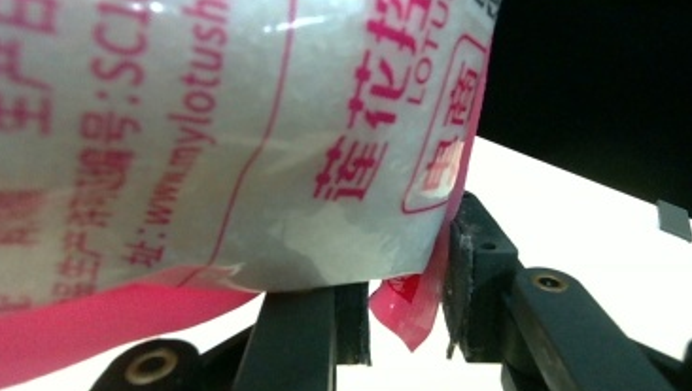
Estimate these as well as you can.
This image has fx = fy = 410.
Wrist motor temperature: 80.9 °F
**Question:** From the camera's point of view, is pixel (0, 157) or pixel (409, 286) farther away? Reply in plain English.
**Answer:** Given pixel (409, 286) and pixel (0, 157), the farther one from the lens is pixel (409, 286).

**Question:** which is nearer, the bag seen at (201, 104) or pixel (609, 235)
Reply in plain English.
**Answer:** Of the bag seen at (201, 104) and pixel (609, 235), the lower depth value goes to the bag seen at (201, 104).

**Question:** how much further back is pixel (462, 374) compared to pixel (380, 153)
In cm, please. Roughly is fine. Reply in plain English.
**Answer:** With pixel (380, 153) set to zero depth, pixel (462, 374) sits at 10 cm.

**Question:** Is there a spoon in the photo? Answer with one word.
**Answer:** No

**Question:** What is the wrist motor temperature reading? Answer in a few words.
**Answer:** 80.9 °F

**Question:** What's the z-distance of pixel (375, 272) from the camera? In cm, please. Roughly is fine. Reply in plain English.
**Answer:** The camera's distance to pixel (375, 272) comes out to 7 cm.

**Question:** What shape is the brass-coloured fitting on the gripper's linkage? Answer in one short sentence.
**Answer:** It is round, like a ring.

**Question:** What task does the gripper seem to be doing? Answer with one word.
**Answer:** Grasping

